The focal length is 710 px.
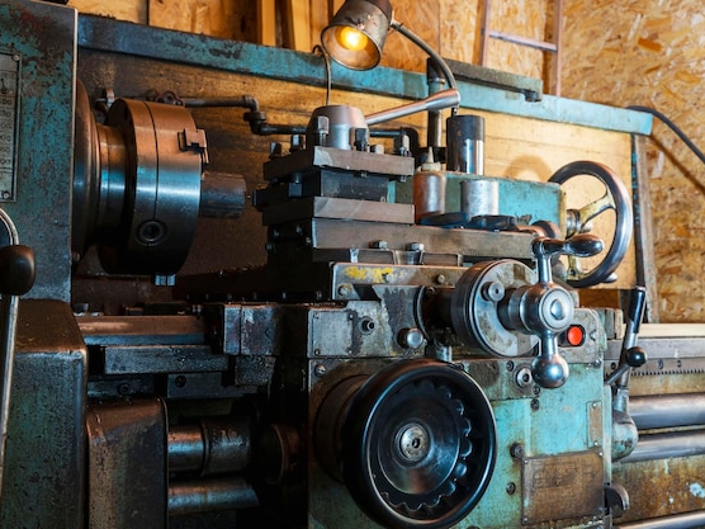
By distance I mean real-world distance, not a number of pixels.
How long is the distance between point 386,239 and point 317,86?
1.16m

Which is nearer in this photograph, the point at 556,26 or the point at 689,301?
the point at 689,301

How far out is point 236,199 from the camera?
133 centimetres

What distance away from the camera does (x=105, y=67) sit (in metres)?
1.91

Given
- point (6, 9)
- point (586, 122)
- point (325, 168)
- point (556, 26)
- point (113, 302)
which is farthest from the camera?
point (556, 26)

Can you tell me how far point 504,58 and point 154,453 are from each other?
10.7 feet

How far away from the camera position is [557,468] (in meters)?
1.14

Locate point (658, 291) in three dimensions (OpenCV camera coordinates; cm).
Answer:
(140, 12, 323)

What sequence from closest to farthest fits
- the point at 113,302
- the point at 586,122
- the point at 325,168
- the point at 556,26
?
the point at 325,168 < the point at 113,302 < the point at 586,122 < the point at 556,26

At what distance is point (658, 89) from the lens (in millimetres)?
3267

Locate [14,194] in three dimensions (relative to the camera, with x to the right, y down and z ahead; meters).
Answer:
(-0.45, -0.09, 0.95)

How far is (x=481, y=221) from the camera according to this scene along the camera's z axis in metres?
1.32

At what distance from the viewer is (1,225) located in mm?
916

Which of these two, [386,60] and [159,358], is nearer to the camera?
[159,358]

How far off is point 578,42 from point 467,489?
10.9ft

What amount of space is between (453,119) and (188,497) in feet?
3.71

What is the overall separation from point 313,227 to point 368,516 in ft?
1.48

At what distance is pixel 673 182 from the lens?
10.5 ft

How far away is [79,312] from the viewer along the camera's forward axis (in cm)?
129

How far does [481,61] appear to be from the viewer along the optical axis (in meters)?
3.53

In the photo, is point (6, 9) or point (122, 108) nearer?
point (6, 9)

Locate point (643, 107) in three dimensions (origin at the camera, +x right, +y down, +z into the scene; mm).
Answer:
(1263, -682, 3069)

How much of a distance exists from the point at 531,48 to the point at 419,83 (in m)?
1.71
